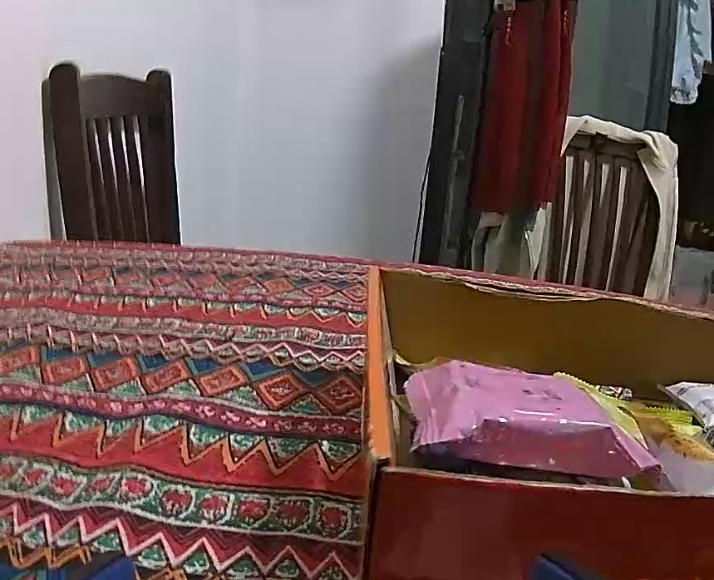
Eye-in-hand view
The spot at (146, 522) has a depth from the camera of 0.239 metres.
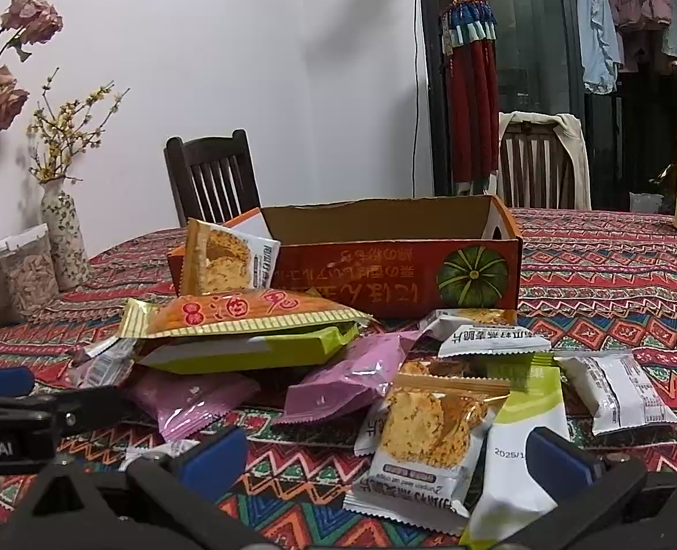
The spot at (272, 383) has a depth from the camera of 0.293 metres.
